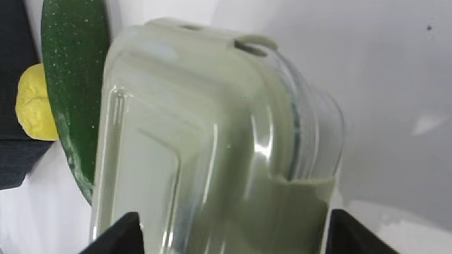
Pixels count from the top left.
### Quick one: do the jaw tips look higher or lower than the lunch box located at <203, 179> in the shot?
lower

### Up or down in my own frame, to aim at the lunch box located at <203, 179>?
up

